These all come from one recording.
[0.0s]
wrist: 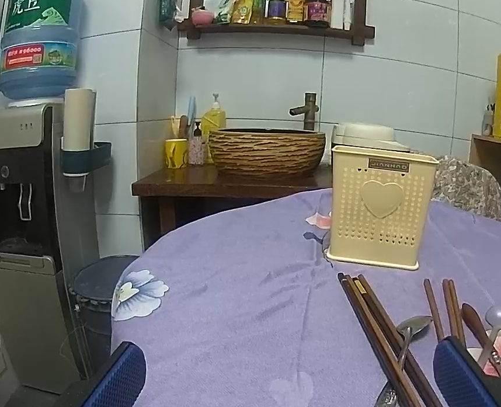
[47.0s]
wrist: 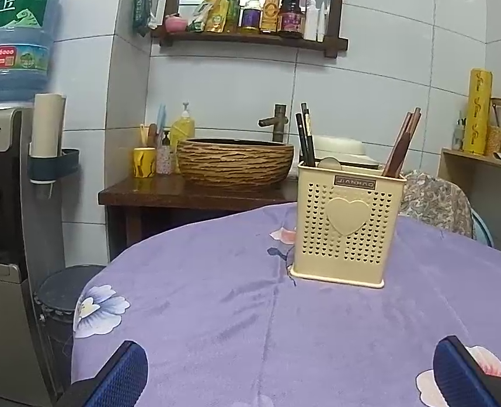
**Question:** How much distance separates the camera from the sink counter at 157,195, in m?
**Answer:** 0.995 meters.

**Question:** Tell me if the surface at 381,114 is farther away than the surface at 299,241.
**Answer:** Yes.

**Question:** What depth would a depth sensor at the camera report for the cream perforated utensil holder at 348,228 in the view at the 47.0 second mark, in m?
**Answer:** 0.452 meters.

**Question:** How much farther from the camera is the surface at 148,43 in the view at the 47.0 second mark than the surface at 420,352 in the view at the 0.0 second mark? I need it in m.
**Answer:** 0.999 meters.

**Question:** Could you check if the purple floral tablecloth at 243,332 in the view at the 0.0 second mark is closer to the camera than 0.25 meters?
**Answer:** No.

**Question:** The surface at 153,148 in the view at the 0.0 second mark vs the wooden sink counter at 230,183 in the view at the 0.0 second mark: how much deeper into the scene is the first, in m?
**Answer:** 0.184 meters.

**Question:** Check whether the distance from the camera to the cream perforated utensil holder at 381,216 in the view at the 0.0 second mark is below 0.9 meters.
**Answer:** Yes.

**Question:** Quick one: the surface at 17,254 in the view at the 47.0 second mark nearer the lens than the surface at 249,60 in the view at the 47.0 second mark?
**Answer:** Yes.

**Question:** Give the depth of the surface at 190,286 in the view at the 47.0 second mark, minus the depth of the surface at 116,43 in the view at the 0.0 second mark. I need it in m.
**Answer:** -0.558 meters.

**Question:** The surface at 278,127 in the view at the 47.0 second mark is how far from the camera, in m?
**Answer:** 1.328 meters.

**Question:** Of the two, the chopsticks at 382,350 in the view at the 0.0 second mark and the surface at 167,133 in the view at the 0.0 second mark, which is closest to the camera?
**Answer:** The chopsticks at 382,350 in the view at the 0.0 second mark.

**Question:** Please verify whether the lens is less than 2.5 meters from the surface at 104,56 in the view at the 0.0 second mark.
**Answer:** Yes.

